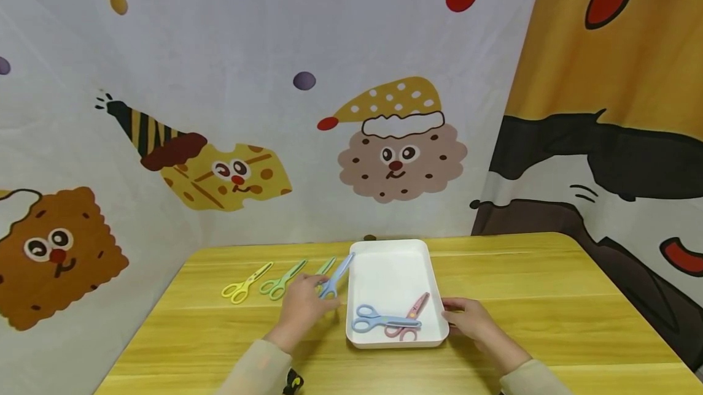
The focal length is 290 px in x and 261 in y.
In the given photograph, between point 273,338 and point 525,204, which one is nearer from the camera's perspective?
point 273,338

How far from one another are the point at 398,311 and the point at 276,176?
40.3 centimetres

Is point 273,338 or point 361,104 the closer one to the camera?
point 273,338

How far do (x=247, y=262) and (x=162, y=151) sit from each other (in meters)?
0.34

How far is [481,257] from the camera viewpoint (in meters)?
0.71

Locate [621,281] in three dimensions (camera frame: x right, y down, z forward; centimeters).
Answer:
(60.5, 20.8, 61.8)

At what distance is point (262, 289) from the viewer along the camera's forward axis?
0.66 m

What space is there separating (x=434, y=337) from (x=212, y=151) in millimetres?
589

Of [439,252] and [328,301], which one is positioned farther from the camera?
[439,252]

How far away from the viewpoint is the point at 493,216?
72.1cm

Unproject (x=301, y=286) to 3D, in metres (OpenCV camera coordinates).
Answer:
(-0.088, 0.175, 0.515)

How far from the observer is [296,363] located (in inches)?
20.19

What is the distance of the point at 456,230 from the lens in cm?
76.1

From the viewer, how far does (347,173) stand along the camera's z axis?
62.1 centimetres

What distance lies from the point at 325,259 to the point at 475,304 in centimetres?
37.1

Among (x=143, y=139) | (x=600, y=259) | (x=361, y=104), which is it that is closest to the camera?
(x=361, y=104)

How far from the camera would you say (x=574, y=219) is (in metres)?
0.71

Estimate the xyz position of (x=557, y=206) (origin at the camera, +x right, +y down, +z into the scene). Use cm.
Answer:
(52.0, 2.6, 70.4)

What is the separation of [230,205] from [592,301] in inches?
32.49

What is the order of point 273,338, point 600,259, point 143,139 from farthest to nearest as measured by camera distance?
point 600,259 > point 143,139 > point 273,338

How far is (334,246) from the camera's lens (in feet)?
2.52

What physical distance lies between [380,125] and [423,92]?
0.10m

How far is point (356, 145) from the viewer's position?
1.876 feet
